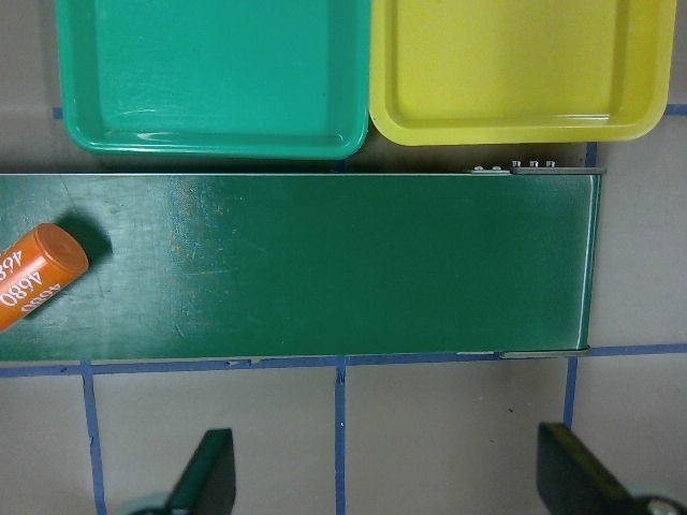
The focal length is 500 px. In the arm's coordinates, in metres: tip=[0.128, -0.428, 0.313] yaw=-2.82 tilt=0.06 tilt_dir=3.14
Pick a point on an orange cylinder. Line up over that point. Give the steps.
Orange cylinder: at (46, 260)
Spot straight below the gripper: (342, 289)
Gap right in the image ≈ -0.215 m
Gap up in the image ≈ 0.036 m
Image right, in the arm's axes = (cos(yaw), sin(yaw)) = (cos(-2.82), sin(-2.82)) = (-0.949, -0.316)
Image up, in the arm's axes = (-sin(yaw), cos(yaw)) = (0.316, -0.949)
Move = gap right · image right + gap up · image up = -0.215 · (-0.949, -0.316) + 0.036 · (0.316, -0.949) = (0.215, 0.034) m
New position = tip + move = (0.128, -0.428) + (0.215, 0.034) = (0.343, -0.394) m
Length of the move = √(0.215² + 0.034²) = 0.218 m
Lined up before moving (within 0.02 m)? 0.218 ≥ 0.02, so no
